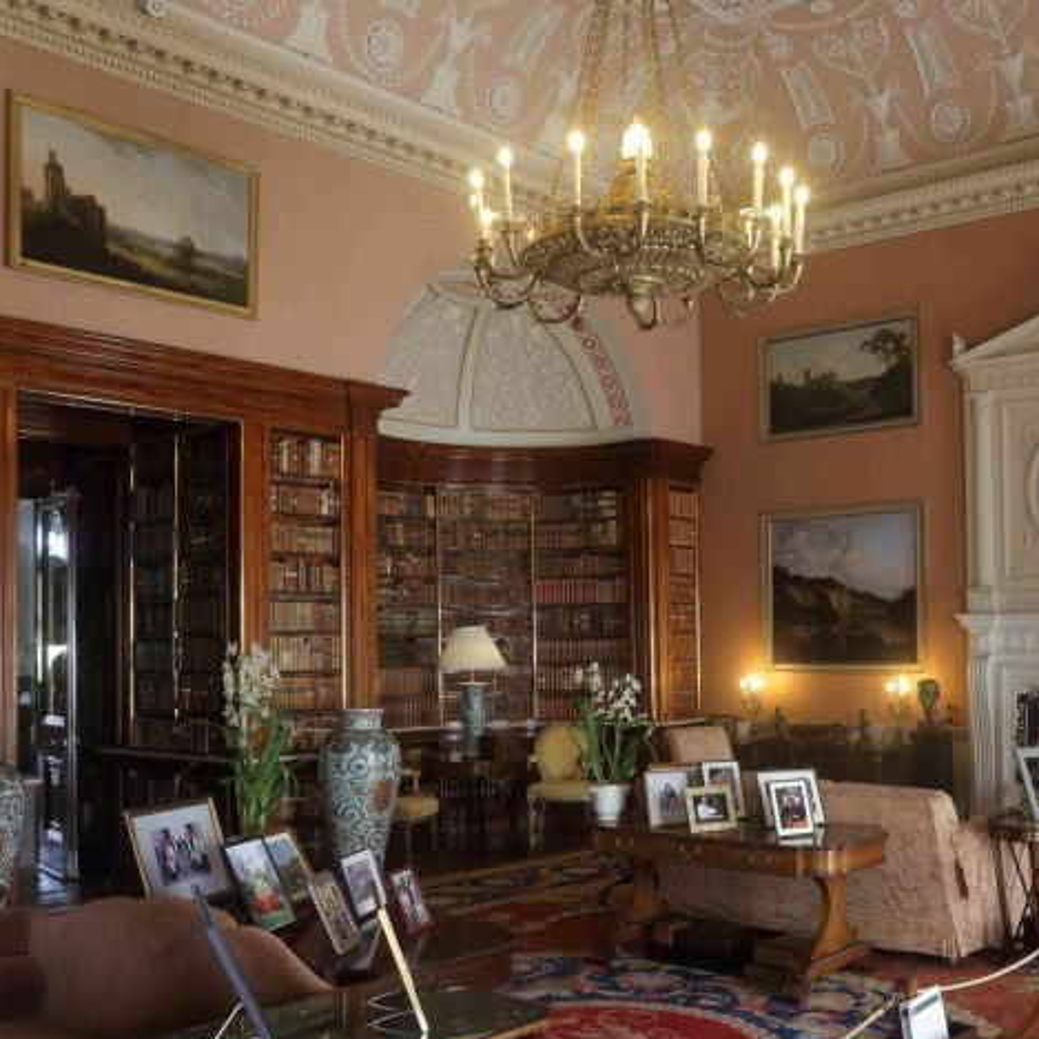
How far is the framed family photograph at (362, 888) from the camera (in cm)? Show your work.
Edge pixels: (356, 851), (373, 917)
Real size ≈ 22.5 cm
Apparent size = √((373 - 356)² + (917 - 851)²) = 68 px
Focal length ≈ 1270 px
Depth = focal length × real size / apparent size = 1270 × 22.5 / 68 = 420.2 cm
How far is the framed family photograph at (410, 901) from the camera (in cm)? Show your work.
Edge pixels: (398, 869), (421, 935)
Real size ≈ 24.3 cm
Apparent size = √((421 - 398)² + (935 - 869)²) = 70 px
Depth = focal length × real size / apparent size = 1270 × 24.3 / 70 = 440.9 cm
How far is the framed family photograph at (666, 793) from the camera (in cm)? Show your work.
Edge pixels: (666, 767), (666, 827)
Real size ≈ 31.2 cm
Apparent size = 827 - 767 = 60 px
Depth = focal length × real size / apparent size = 1270 × 31.2 / 60 = 660.4 cm
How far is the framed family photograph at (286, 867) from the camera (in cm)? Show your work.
Edge pixels: (271, 832), (303, 900)
Real size ≈ 28.0 cm
Apparent size = √((303 - 271)² + (900 - 832)²) = 75 px
Depth = focal length × real size / apparent size = 1270 × 28.0 / 75 = 474.1 cm
